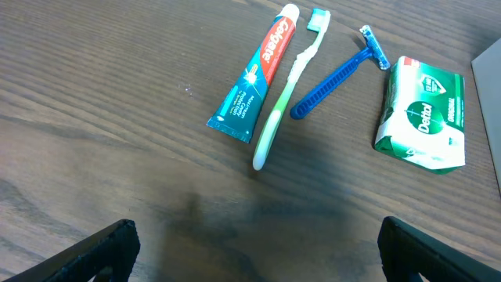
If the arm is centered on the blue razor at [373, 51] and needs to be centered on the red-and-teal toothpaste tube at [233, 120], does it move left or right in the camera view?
left
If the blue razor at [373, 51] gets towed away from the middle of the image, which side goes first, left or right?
right
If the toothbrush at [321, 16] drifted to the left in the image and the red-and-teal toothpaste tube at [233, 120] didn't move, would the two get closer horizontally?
yes
